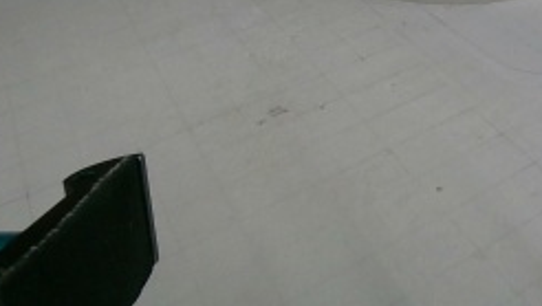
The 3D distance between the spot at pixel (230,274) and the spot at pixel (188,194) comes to 0.042 metres.
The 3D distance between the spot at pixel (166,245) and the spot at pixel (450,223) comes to 0.108 metres.
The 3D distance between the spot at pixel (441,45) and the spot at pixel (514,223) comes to 0.113 metres.
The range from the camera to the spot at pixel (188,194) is 0.201 metres.
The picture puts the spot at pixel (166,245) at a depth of 0.186 metres.
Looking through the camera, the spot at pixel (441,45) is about 0.247 metres away.
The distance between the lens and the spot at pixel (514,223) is 0.172 metres.
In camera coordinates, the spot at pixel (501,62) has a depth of 0.232 metres.
